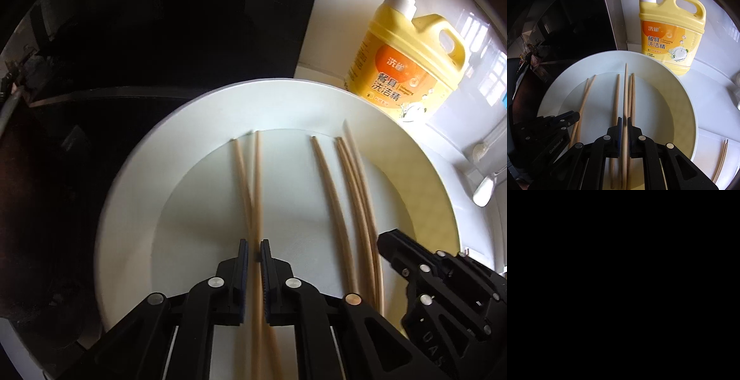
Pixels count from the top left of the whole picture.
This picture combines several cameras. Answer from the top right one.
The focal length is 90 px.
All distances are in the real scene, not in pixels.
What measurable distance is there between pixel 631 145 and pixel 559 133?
0.262 ft

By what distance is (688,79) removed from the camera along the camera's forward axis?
8.09 inches

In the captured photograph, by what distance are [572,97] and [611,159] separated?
0.549ft

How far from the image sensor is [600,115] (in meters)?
0.167

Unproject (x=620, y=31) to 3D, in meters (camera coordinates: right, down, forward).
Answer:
(-0.010, -0.191, 0.197)

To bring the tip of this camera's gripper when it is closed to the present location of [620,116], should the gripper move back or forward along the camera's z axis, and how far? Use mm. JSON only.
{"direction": "forward", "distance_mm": 31}

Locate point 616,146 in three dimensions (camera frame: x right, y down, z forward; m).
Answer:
(-0.007, 0.040, 0.070)

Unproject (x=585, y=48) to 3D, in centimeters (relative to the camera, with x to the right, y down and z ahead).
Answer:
(-12.9, -16.8, 24.2)

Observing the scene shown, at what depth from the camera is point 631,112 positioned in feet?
0.525

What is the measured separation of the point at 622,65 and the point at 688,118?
0.166 m

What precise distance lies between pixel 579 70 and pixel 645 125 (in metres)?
0.189

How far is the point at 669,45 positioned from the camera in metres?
0.141

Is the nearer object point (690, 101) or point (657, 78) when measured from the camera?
point (690, 101)

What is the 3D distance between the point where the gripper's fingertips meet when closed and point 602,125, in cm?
5.0

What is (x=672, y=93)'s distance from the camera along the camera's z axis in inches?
5.40

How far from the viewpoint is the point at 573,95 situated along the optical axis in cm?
19.9

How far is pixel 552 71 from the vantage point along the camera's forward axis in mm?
340

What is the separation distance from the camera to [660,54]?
170 millimetres

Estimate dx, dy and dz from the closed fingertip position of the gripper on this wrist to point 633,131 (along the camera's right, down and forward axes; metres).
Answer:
(0.009, -0.003, -0.039)

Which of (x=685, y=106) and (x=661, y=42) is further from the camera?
(x=661, y=42)

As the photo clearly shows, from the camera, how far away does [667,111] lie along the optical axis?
0.153 metres

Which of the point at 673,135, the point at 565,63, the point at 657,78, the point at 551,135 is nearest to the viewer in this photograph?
the point at 551,135

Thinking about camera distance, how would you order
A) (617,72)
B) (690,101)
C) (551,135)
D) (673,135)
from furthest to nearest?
(617,72), (673,135), (690,101), (551,135)

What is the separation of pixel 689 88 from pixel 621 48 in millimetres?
227

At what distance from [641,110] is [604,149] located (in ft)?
0.360

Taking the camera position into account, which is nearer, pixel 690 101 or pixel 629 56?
pixel 690 101

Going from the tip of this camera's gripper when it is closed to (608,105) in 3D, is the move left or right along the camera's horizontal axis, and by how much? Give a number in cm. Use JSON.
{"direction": "left", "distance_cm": 3.2}
